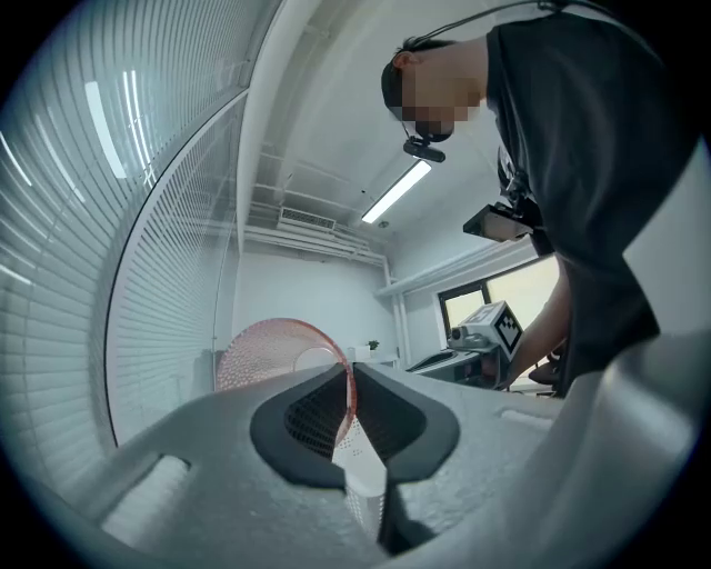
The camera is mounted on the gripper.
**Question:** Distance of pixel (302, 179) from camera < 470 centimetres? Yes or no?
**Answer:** Yes

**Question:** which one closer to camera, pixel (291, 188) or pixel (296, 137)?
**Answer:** I'd say pixel (296, 137).

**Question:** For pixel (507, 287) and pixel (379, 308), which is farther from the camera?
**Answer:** Pixel (379, 308) is the farther one.

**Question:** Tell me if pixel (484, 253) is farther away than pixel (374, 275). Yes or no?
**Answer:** No

